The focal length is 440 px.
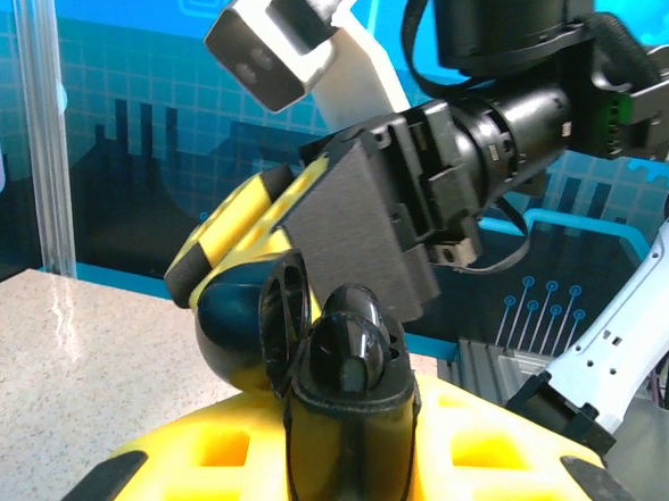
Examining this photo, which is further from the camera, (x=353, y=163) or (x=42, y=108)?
(x=42, y=108)

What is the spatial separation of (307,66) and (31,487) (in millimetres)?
462

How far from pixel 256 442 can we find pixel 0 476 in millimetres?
494

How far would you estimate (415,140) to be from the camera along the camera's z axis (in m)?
0.149

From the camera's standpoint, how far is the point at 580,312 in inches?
27.17

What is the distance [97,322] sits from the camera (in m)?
0.656

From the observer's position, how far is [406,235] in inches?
5.83

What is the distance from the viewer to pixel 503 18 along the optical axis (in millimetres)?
181

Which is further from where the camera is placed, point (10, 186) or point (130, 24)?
point (10, 186)

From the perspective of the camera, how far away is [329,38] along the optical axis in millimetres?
159

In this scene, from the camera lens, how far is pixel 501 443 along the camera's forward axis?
0.067 meters

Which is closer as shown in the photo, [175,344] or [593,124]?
[593,124]

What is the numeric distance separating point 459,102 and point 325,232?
0.372 ft

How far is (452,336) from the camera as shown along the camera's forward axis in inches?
29.33

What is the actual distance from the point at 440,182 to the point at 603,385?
1.074 feet

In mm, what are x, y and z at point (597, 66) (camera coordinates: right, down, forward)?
(125, -88, 204)

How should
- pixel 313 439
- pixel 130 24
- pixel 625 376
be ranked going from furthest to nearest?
pixel 130 24, pixel 625 376, pixel 313 439

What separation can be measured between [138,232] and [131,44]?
1.009ft

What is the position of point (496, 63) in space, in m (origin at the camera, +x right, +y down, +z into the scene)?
(0.072, -0.083, 0.191)

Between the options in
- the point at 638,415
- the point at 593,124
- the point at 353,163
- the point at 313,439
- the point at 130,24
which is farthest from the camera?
the point at 130,24

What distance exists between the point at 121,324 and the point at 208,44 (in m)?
0.585

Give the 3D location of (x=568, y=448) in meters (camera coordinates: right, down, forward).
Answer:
(0.034, 0.029, 0.064)

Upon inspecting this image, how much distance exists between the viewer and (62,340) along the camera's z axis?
0.607m
